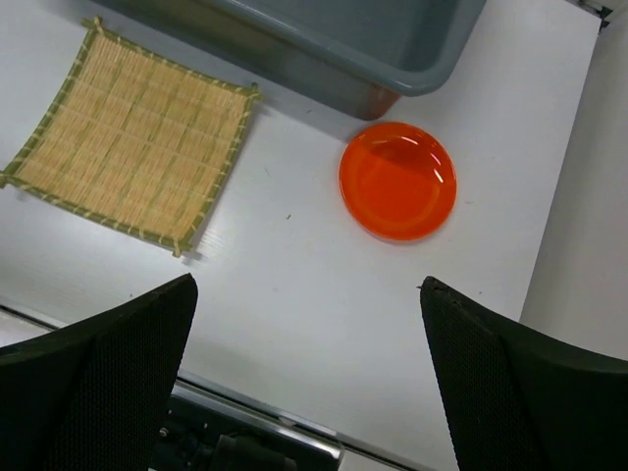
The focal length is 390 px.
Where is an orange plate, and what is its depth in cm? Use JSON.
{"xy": [397, 176], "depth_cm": 48.8}
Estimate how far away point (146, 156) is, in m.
0.45
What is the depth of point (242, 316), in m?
0.43
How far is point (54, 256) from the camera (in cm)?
41.5
